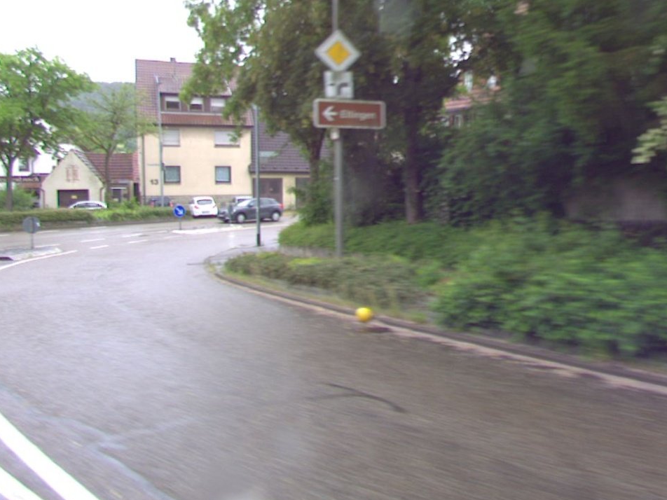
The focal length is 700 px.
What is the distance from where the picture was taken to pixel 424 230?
15152mm

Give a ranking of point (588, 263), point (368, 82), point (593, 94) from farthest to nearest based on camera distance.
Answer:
point (368, 82) > point (593, 94) > point (588, 263)

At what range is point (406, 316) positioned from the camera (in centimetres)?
902

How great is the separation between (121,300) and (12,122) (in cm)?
2871

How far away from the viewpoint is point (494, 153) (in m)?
11.0

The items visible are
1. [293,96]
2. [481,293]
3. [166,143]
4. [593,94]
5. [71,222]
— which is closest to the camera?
[481,293]

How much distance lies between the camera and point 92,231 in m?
41.6

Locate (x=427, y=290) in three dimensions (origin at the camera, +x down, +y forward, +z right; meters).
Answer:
(0.53, 9.36, 1.27)

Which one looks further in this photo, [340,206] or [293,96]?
[340,206]

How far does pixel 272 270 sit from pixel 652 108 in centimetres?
751

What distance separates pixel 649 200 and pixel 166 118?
51.0 meters

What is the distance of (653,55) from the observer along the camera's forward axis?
8.36 m

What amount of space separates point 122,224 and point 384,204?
28109 mm

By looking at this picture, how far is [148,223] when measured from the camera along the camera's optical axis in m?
45.0

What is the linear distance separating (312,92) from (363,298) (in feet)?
21.2

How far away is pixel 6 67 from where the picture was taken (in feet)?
127

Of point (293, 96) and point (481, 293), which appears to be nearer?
point (481, 293)

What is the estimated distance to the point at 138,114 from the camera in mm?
46104

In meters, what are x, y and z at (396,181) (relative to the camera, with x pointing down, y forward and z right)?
(-1.73, 18.13, 1.68)

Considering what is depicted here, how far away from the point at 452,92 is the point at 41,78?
31550 millimetres

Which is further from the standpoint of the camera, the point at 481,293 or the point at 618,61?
the point at 618,61

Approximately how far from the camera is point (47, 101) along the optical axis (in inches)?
1606

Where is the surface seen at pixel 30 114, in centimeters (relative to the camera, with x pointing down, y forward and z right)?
(-697, 3977, -1555)
